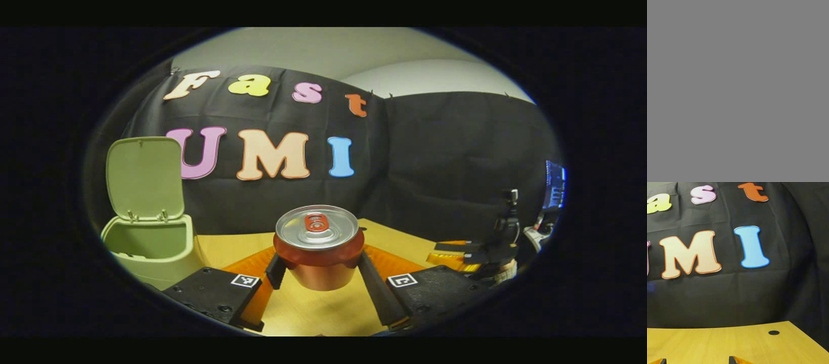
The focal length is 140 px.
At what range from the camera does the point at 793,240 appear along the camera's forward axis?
0.863 m

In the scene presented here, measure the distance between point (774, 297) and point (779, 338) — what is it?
30.0 centimetres

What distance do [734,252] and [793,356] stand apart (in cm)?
65.8

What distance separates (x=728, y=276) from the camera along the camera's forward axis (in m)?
0.811

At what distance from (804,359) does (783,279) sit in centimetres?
53.4

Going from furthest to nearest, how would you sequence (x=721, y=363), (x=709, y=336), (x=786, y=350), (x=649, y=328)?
(x=649, y=328) > (x=709, y=336) > (x=786, y=350) > (x=721, y=363)

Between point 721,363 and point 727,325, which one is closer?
point 721,363

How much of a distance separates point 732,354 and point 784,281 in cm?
56.0

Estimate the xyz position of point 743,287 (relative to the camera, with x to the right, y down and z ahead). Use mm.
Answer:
(32, 91, 806)

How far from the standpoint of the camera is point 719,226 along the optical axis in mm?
867

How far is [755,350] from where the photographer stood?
445 millimetres

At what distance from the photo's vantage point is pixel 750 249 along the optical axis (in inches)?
33.02

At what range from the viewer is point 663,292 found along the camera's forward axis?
0.776 m

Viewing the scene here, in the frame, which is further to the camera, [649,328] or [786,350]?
[649,328]

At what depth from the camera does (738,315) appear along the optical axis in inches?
30.93

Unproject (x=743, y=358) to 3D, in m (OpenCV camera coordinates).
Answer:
(0.037, 0.304, 0.393)

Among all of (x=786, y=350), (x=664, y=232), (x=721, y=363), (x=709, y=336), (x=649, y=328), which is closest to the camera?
(x=721, y=363)

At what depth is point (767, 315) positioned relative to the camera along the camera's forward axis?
31.51 inches

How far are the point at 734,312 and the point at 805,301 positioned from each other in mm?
464

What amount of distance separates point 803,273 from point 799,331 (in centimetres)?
40.1

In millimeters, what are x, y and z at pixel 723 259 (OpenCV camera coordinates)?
(-78, -91, 826)

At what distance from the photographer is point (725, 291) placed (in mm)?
797
